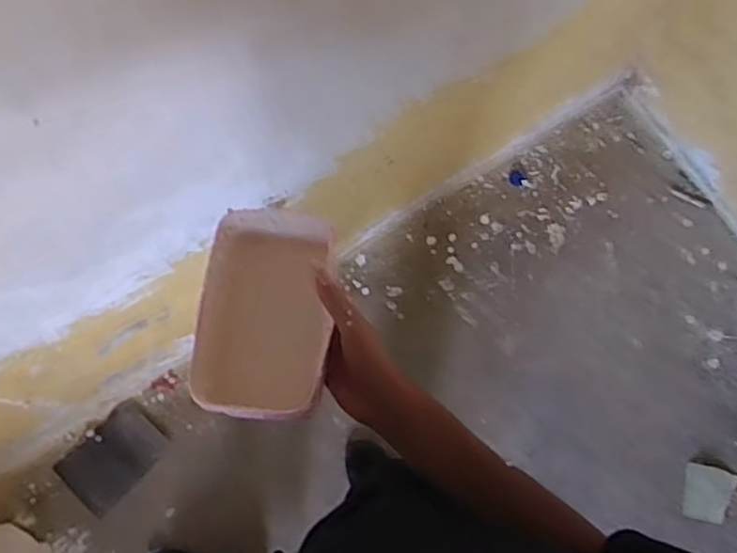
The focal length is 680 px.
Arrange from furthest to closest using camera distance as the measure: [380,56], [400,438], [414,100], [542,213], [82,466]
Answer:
[542,213] → [82,466] → [414,100] → [380,56] → [400,438]

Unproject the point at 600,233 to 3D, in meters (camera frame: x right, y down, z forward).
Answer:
(0.571, -0.105, 1.690)

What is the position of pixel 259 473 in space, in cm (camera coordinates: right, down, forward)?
(-23.8, 43.2, 149.6)

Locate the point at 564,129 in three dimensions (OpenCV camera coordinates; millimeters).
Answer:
(487, -365, 1702)

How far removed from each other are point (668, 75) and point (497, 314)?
2.255ft

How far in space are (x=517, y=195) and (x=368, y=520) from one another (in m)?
0.85

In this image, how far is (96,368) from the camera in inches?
53.69

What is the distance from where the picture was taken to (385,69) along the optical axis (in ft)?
3.29

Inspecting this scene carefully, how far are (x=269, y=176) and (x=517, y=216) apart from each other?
0.84 metres

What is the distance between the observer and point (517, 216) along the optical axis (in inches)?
66.47

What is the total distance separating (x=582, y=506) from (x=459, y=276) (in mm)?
596

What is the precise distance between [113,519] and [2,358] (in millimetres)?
632

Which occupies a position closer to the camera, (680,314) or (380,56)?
(380,56)

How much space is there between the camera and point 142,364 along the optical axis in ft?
4.99

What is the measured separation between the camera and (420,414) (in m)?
0.58

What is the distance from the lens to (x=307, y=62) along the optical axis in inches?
33.76

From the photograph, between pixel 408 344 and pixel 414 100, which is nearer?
pixel 414 100

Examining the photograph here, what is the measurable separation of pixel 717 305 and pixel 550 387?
48.0 centimetres

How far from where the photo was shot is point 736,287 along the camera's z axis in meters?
1.68

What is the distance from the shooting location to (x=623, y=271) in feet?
5.42

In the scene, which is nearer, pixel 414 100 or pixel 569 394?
pixel 414 100

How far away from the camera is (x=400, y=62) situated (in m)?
1.01

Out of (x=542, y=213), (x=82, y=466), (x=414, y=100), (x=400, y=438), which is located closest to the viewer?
(x=400, y=438)
